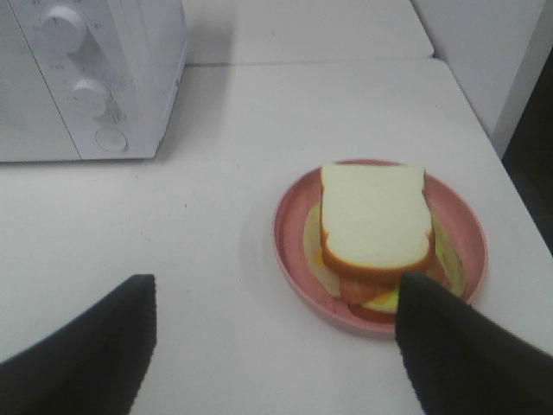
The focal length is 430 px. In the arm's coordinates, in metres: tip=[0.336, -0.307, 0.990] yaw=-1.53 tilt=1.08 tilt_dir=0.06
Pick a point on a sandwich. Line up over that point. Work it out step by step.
Sandwich: pixel (376, 216)
Spot straight below the gripper: below the picture
Error right in the picture ≈ 0.095 m
Error up in the picture ≈ 0.192 m
Picture right, in the arm's axes = (cos(yaw), sin(yaw)) = (cos(-1.53), sin(-1.53)) = (0.041, -0.999)
Picture up, in the arm's axes = (-sin(yaw), cos(yaw)) = (0.999, 0.041)
Move = error right × picture right + error up × picture up = 0.095 × (0.041, -0.999) + 0.192 × (0.999, 0.041) = (0.196, -0.087) m
Target = tip + move = (0.336, -0.307) + (0.196, -0.087) = (0.532, -0.394) m
Distance to move = √(0.196² + (-0.087)²) = 0.214 m
Lined up to begin with (within 0.02 m)? 0.214 ≥ 0.02, so no
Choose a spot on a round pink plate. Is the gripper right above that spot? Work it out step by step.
Round pink plate: pixel (289, 251)
Spot straight below the gripper: below the picture
Error right in the picture ≈ 0.013 m
Error up in the picture ≈ 0.185 m
Picture right, in the arm's axes = (cos(yaw), sin(yaw)) = (cos(-1.53), sin(-1.53)) = (0.041, -0.999)
Picture up, in the arm's axes = (-sin(yaw), cos(yaw)) = (0.999, 0.041)
Move = error right × picture right + error up × picture up = 0.013 × (0.041, -0.999) + 0.185 × (0.999, 0.041) = (0.185, -0.005) m
Target = tip + move = (0.336, -0.307) + (0.185, -0.005) = (0.521, -0.312) m
Distance to move = √(0.185² + (-0.005)²) = 0.185 m
Lined up (within 0.02 m)? 0.185 ≥ 0.02, so no
